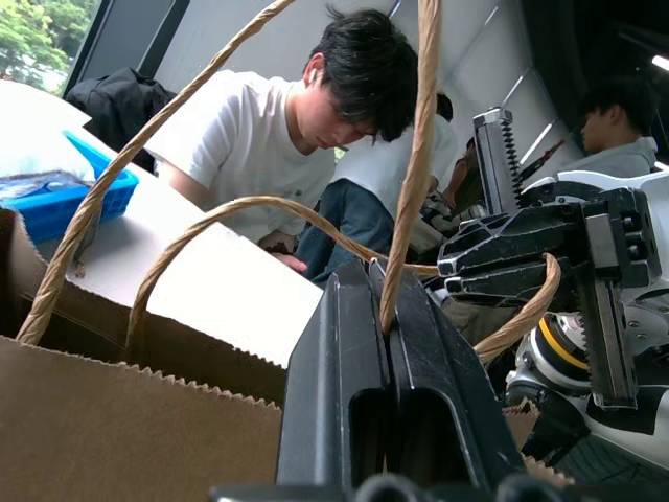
> Hey, which is nearer the camera, pixel (409, 294) or pixel (100, 397)?
A) pixel (100, 397)
B) pixel (409, 294)
B)
> Hey, which is nearer the camera, pixel (318, 140) or pixel (71, 453)?
A) pixel (318, 140)
B) pixel (71, 453)
B)
> Hey, which is nearer the camera, pixel (272, 280) or pixel (497, 401)?
A) pixel (272, 280)
B) pixel (497, 401)
B)
> Give me the range from the camera to pixel (390, 311).
A) 3 cm
B) 7 cm
B)
